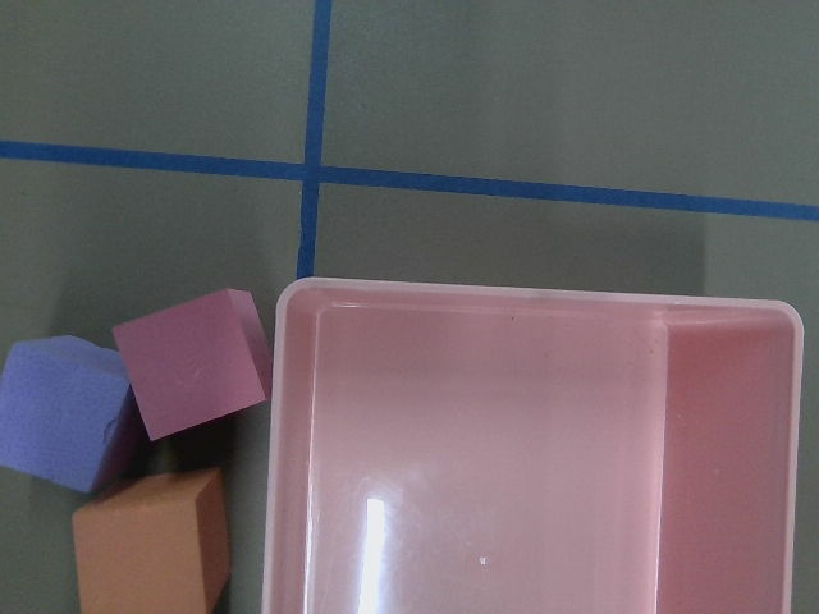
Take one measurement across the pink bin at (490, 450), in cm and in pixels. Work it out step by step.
Real span ≈ 24.9 cm
Edges: (271, 445), (794, 469)
Span in the image = √((794 - 271)² + (469 - 445)²) = 524 px
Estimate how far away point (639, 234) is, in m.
0.379
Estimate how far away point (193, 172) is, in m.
0.353
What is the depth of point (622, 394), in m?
0.376
